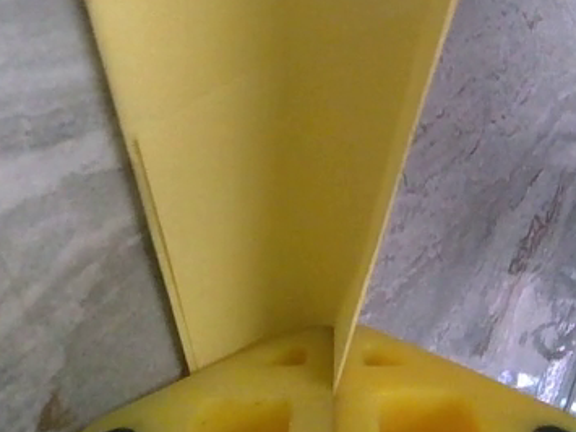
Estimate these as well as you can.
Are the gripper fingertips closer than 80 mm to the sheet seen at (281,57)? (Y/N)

Y

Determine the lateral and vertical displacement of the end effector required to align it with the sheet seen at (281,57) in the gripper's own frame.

6 mm to the left, then 44 mm up

